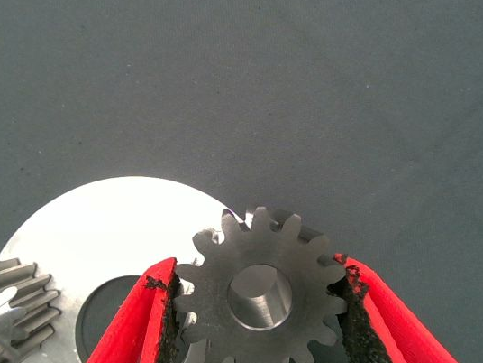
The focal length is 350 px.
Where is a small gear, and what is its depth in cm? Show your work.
Pixel: (252, 319)
Edges: (260, 208), (260, 362)
Size in pixels = 362 - 208 = 154 px
Real size ~ 3.6 cm
Depth = focal length * real size / size in pixels = 350 * 3.6 / 154 = 8.2 cm
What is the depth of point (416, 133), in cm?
16.7
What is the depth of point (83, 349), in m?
0.153
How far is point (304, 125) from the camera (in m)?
0.166
